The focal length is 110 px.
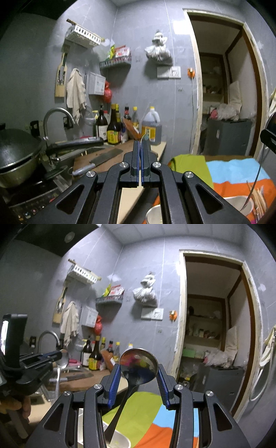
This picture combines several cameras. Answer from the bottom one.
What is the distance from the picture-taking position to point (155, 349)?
752 mm

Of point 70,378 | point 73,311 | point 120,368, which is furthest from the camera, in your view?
point 73,311

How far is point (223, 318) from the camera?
1442 mm

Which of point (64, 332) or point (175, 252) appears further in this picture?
point (175, 252)

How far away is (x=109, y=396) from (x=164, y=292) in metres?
0.833

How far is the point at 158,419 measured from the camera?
29.3 centimetres

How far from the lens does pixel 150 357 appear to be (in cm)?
10.6

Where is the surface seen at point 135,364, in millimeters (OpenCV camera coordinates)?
(-2, 27, 108)

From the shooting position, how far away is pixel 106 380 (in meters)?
0.088

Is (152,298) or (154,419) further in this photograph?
(152,298)

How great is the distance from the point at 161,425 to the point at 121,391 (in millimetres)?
322

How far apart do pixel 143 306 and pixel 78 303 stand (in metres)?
0.548

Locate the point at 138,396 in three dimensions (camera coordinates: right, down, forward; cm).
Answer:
(0.9, 28.0, 46.0)

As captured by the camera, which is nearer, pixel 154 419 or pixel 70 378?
pixel 154 419

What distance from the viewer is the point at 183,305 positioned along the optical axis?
697mm

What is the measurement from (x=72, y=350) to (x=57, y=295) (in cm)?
46.7

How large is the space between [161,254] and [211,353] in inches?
47.91

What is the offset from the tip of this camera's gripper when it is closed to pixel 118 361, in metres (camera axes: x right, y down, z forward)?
(-0.148, 0.144, 0.708)

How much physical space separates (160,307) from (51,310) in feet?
2.678

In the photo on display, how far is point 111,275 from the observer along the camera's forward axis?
1018mm

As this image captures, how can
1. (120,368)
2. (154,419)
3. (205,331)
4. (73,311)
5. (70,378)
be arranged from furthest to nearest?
(205,331), (73,311), (70,378), (154,419), (120,368)

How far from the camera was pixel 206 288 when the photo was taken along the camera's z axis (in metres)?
1.565

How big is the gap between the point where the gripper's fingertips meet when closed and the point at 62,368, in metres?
0.189

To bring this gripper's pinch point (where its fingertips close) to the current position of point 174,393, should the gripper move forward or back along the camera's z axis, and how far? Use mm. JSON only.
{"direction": "back", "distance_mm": 57}

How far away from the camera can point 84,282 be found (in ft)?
2.385

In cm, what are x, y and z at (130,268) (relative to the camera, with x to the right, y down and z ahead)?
(-6.7, -73.1, 92.8)

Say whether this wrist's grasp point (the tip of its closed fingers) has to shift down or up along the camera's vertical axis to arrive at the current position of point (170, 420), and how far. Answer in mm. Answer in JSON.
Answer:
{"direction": "down", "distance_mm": 258}
